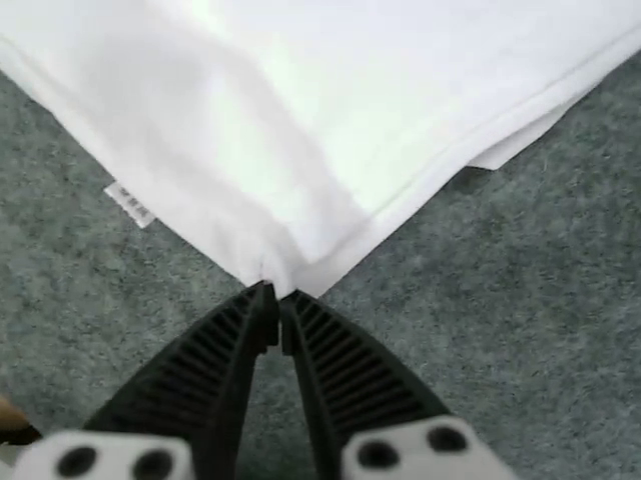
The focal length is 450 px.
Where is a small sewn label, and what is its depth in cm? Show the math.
Pixel: (131, 203)
Endpoints: (110, 185), (148, 223)
Apparent size = √((148 - 110)² + (223 - 185)²) = 54 px
Actual size ≈ 1.9 cm
Distance from the camera = focal length × actual size / apparent size = 450 × 1.9 / 54 = 15.8 cm
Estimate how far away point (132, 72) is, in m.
0.139
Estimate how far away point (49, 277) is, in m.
0.186
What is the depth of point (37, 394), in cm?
21.8
